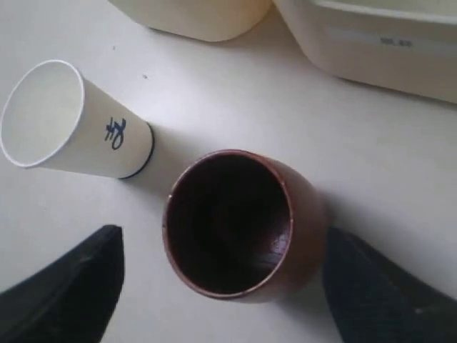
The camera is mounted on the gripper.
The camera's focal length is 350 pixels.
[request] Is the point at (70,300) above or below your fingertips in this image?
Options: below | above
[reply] below
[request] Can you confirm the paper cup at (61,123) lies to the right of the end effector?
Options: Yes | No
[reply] No
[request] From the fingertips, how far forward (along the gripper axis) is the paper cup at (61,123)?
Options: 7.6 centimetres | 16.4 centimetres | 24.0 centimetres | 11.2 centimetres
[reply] 16.4 centimetres
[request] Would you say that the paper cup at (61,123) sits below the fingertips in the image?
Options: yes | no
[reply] no
